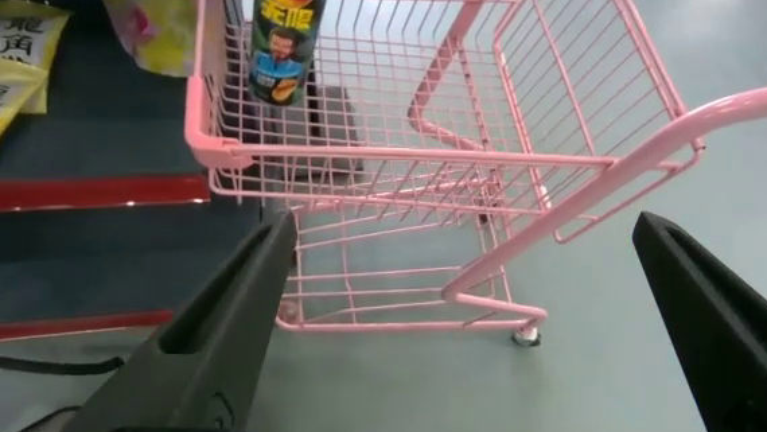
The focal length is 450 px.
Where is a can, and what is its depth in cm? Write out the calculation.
Location: (285, 19)
Opposite edges: (250, 46), (312, 53)
Apparent size = √((312 − 250)² + (53 − 46)²) = 62 px
Actual size ≈ 6.4 cm
Distance = focal length × actual size / apparent size = 450 × 6.4 / 62 = 46.5 cm
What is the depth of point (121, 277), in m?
0.902
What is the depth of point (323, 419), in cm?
96.7
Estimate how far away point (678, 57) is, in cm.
188.4
